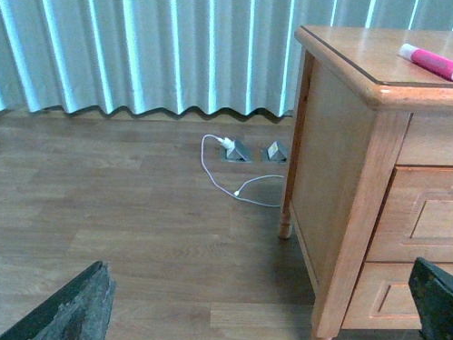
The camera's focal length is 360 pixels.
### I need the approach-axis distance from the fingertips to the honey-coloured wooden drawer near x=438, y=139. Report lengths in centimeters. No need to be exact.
I'd say 31 cm.

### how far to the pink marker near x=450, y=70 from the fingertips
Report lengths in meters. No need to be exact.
Around 0.39 m to the pink marker near x=450, y=70.

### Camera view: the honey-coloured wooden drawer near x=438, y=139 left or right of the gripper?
Right, I think.

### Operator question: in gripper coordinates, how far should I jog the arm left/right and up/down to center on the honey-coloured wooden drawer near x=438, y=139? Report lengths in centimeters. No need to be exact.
Move the gripper 23 cm to the right and 7 cm down.

